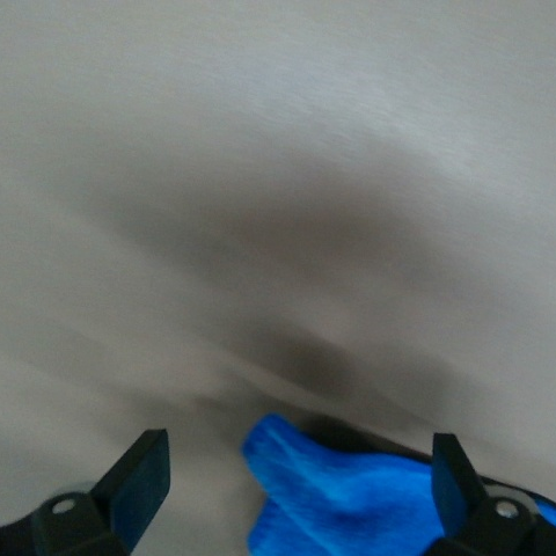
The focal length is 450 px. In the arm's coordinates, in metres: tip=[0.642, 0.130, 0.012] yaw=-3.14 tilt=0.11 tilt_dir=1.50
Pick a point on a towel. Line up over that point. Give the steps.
Towel: at (343, 492)
Where the gripper would land: (305, 434)
Gap right in the image ~ 0.014 m
Gap up in the image ~ -0.023 m
Image right, in the arm's axes = (cos(yaw), sin(yaw)) = (cos(-3.14), sin(-3.14)) = (-1.000, -0.002)
Image up, in the arm's axes = (-sin(yaw), cos(yaw)) = (0.002, -1.000)
Move = gap right * image right + gap up * image up = 0.014 * (-1.000, -0.002) + (-0.023) * (0.002, -1.000) = (-0.014, 0.023) m
Target = tip + move = (0.642, 0.130) + (-0.014, 0.023) = (0.628, 0.153) m
Distance to move = sqrt((-0.014)**2 + 0.023**2) = 0.027 m
Lined up before the move (within 0.02 m)? 0.027 >= 0.02, so no
